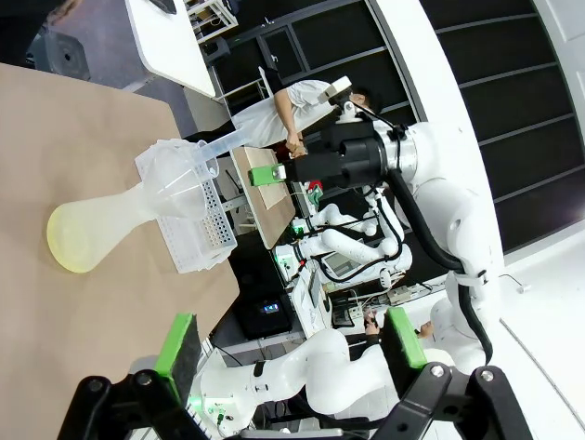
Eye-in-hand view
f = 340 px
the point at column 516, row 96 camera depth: 3.70 metres.
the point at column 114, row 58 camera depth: 2.24 metres.
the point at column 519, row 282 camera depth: 3.57 metres.
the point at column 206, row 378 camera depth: 0.81 metres.
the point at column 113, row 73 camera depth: 2.18 metres.
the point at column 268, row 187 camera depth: 2.18 metres.
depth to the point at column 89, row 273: 0.44 metres.
